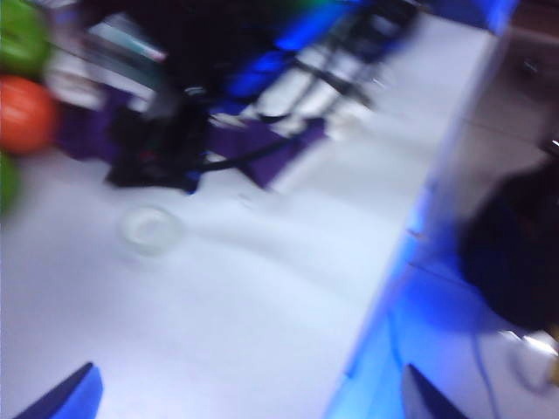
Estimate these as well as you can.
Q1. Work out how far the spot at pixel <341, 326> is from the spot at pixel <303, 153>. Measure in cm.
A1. 18 centimetres.

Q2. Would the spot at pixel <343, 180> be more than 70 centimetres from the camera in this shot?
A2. Nope.

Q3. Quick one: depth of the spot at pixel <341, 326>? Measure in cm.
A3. 33 centimetres.

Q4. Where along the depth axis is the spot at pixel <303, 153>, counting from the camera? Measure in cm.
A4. 41 centimetres.

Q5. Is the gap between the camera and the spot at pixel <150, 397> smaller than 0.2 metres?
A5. Nope.

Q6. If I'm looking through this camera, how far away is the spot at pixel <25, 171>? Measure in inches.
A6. 16 inches.

